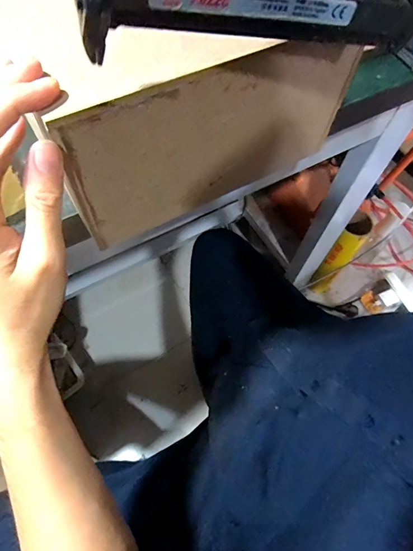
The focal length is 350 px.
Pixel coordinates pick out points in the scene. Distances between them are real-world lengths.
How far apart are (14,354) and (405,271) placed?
1.17 m

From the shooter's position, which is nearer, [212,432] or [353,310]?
[212,432]

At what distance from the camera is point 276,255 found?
0.99 meters

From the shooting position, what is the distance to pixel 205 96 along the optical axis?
0.686 feet

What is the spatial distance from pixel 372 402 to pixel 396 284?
0.84 metres

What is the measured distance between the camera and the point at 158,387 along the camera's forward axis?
3.207 feet

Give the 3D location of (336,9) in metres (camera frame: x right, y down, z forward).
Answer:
(0.061, -0.124, 0.164)

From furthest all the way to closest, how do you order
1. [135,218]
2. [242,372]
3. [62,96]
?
[242,372] > [135,218] > [62,96]

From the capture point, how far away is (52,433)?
0.23 meters

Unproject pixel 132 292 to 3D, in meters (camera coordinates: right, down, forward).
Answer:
(-0.214, 0.048, 1.023)

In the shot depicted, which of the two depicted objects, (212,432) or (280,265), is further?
(280,265)

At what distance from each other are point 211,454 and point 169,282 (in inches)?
26.19

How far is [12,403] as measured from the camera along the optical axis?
0.21 metres

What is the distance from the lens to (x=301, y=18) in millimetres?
161

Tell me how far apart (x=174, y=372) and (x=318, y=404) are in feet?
2.12

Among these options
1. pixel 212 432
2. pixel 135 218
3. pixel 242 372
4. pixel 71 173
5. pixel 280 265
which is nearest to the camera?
pixel 71 173

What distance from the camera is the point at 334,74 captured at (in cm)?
25.9

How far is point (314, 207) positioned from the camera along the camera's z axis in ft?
3.12

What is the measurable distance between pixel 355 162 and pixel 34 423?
64.7 centimetres

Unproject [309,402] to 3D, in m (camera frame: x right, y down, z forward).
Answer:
(0.119, 0.146, 0.407)

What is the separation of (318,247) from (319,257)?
30 millimetres

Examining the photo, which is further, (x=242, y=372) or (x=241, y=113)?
(x=242, y=372)

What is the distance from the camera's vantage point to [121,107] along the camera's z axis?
18.6cm
